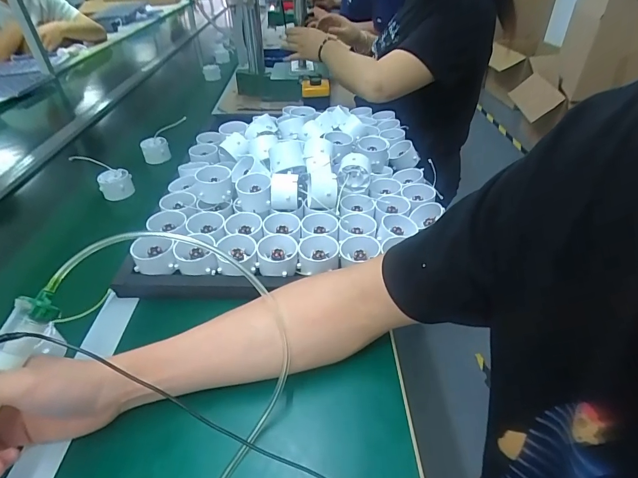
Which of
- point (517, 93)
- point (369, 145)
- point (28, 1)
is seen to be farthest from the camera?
point (517, 93)

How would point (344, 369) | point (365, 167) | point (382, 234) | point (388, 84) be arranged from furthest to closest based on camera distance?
point (388, 84) > point (365, 167) > point (382, 234) > point (344, 369)

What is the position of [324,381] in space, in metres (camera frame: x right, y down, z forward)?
(0.005, 0.141, 0.370)

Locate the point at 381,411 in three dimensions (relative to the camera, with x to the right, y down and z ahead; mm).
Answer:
(59, 162, 354)

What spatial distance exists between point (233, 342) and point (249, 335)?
0.015 metres

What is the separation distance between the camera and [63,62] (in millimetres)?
1527

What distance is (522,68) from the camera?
7.198ft

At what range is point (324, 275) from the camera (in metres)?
0.375

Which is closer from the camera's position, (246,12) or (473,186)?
(246,12)

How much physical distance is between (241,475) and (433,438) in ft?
1.184

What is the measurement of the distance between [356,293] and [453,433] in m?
0.352

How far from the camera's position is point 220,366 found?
341 millimetres

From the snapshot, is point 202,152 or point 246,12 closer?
point 202,152

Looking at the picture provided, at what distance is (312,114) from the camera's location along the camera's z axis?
0.701 meters

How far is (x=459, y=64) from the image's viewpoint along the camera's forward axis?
85.5 cm

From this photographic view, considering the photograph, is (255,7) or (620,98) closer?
(620,98)

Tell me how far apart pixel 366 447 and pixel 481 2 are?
0.813 m

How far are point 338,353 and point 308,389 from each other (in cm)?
4.5

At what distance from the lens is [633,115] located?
0.707 feet

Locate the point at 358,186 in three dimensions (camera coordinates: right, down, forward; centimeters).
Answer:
(5.9, -7.8, 55.7)

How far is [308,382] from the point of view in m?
0.367

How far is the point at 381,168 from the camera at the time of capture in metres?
0.614

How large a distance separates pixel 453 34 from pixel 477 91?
0.542 feet
